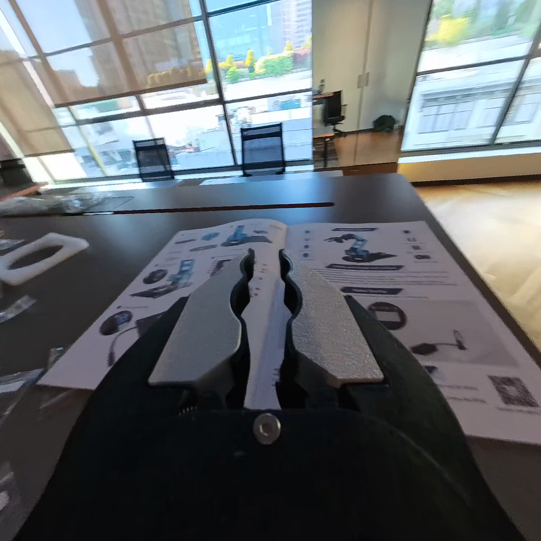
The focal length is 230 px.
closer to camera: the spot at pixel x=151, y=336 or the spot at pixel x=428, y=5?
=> the spot at pixel x=151, y=336
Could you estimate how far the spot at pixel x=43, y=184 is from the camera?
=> about 2.40 meters
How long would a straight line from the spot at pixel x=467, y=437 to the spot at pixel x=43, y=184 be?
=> about 3.53 meters
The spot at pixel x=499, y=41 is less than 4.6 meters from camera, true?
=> yes
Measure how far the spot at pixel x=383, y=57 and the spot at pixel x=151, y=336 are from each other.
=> about 2.97 meters
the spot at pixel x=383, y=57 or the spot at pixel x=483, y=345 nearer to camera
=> the spot at pixel x=483, y=345
